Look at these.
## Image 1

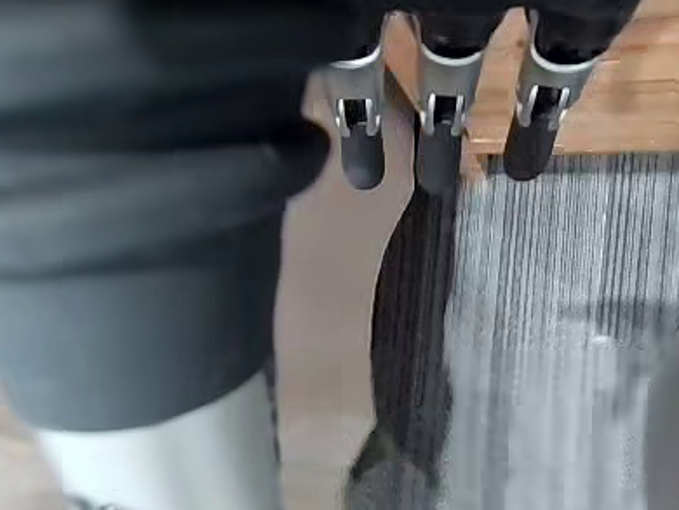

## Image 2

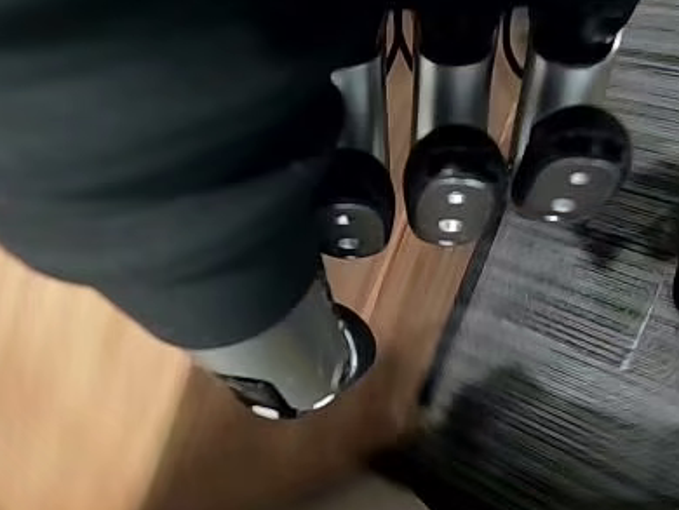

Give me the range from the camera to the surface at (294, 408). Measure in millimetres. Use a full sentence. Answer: From the lens, the surface at (294, 408) is about 116mm away.
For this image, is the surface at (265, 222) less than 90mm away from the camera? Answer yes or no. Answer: yes
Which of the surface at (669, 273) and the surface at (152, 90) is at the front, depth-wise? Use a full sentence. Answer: Between the surface at (152, 90) and the surface at (669, 273), the nearer to the camera turns out to be the surface at (152, 90).
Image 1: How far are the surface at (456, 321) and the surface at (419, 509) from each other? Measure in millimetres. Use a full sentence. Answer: Taking depth into account, the surface at (456, 321) and the surface at (419, 509) are 235mm apart.
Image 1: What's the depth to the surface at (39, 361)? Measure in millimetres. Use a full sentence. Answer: The surface at (39, 361) is at a depth of 65mm.
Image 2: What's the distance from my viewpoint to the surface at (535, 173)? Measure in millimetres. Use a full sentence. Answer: Relative to the camera, the surface at (535, 173) sits at a depth of 100mm.
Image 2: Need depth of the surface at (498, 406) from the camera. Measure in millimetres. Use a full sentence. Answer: The surface at (498, 406) appears at a camera distance of 615mm.
